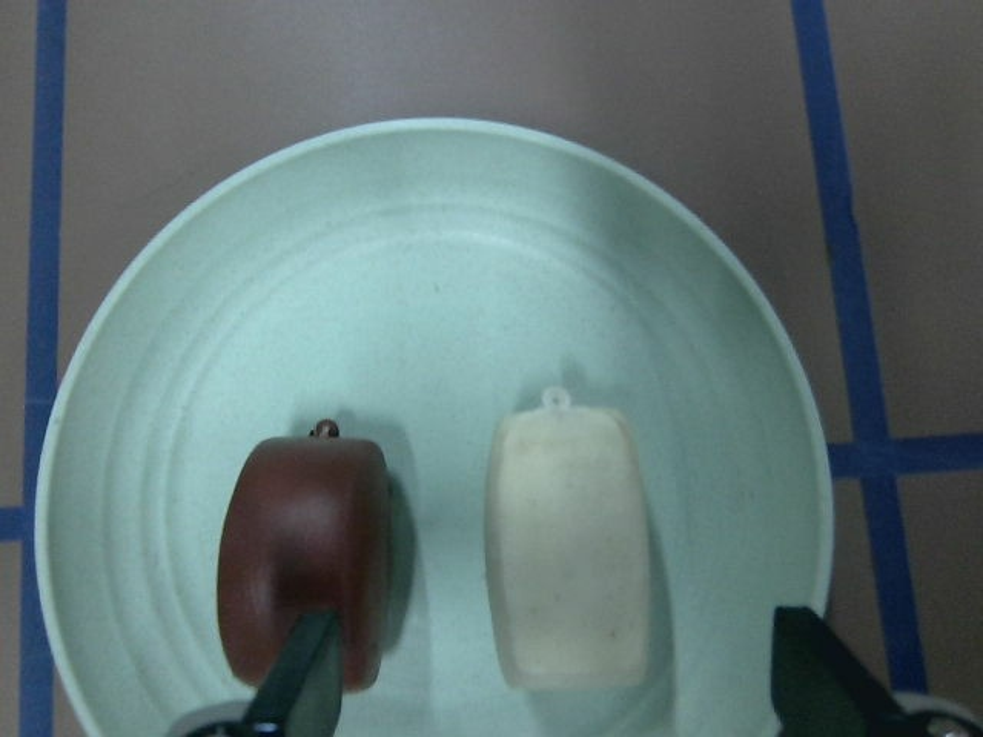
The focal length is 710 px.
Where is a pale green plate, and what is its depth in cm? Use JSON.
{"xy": [432, 261], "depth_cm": 20.8}
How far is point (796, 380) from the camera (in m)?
0.178
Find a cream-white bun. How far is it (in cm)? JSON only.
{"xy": [569, 544], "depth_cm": 15.6}
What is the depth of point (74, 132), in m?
0.222
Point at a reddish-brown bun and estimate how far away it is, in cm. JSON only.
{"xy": [309, 555], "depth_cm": 16.3}
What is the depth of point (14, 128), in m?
0.223
